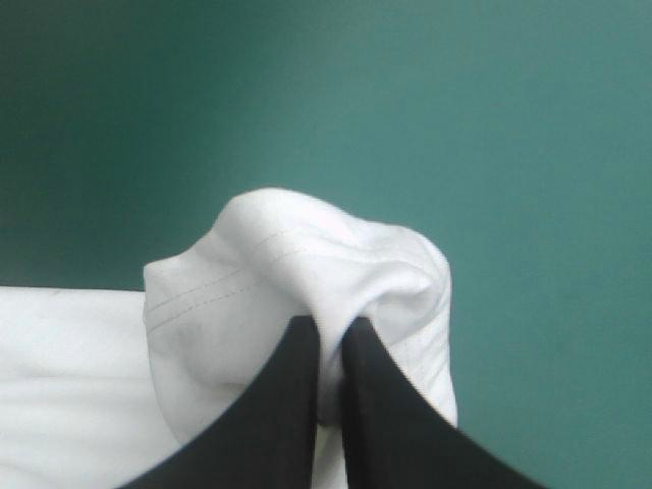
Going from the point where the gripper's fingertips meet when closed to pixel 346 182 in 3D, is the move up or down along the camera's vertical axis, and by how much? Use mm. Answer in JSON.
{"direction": "up", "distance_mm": 51}

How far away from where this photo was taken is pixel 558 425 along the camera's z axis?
0.245 m

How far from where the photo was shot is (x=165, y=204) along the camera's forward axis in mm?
247

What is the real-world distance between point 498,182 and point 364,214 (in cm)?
7.2

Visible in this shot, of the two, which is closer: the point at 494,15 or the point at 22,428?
the point at 22,428

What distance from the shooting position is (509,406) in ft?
0.802

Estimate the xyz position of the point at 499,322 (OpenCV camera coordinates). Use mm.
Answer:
(86, 50, 250)

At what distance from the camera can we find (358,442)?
8.1 cm

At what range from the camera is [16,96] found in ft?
0.819

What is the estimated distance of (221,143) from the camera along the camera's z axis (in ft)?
0.832

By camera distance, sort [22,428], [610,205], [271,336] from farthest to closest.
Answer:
[610,205]
[22,428]
[271,336]

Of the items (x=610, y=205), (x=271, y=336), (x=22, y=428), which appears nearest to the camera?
(x=271, y=336)

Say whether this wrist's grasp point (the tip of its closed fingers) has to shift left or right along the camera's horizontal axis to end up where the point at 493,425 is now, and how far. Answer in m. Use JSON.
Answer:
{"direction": "right", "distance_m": 0.079}

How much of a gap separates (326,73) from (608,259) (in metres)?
0.173

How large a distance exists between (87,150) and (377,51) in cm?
15.5

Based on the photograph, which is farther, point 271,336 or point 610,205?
point 610,205

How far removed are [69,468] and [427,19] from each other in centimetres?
27.8

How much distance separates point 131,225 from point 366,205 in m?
0.115

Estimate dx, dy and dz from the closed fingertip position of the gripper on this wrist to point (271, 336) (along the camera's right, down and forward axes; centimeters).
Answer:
(-1.5, -0.2, 0.8)

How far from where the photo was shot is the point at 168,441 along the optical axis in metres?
0.228

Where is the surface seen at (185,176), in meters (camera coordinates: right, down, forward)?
(-0.069, -0.022, 0.250)

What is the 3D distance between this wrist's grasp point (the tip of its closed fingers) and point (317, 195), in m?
0.139

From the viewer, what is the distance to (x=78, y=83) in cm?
25.3

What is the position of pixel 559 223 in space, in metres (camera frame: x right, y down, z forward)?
(0.120, 0.001, 0.260)

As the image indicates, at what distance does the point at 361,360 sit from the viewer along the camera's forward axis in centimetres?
9.6

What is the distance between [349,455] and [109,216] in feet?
0.621

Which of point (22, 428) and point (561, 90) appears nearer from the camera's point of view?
point (22, 428)
